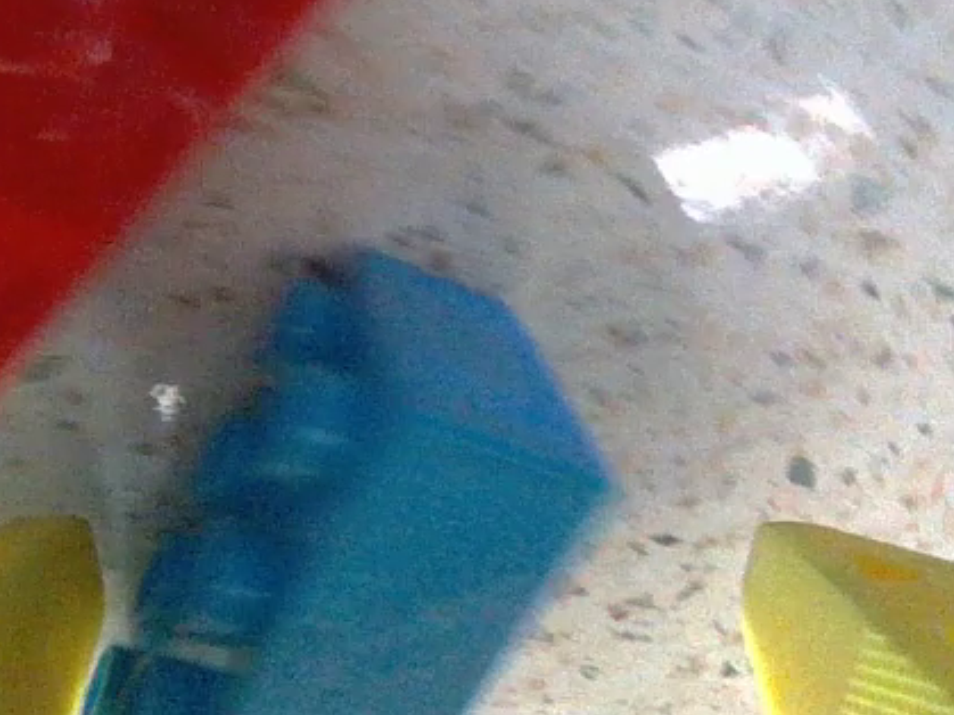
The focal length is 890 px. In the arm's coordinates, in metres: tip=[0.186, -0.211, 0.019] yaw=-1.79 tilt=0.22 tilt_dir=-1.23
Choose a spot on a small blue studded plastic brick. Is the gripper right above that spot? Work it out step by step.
Small blue studded plastic brick: pixel (363, 495)
Going straight down, the gripper lands at: (419, 565)
Offset right in the image ≈ -0.008 m
Offset up in the image ≈ 0.026 m
Image right, in the arm's axes = (cos(yaw), sin(yaw)) = (cos(-1.79), sin(-1.79)) = (-0.217, -0.976)
Image up, in the arm's axes = (-sin(yaw), cos(yaw)) = (0.976, -0.217)
Move = offset right · image right + offset up · image up = -0.008 · (-0.217, -0.976) + 0.026 · (0.976, -0.217) = (0.027, 0.002) m
Goal = tip + move = (0.186, -0.211) + (0.027, 0.002) = (0.213, -0.209) m
Length of the move = √(0.027² + 0.002²) = 0.027 m
Lined up (within 0.02 m)? 0.027 ≥ 0.02, so no
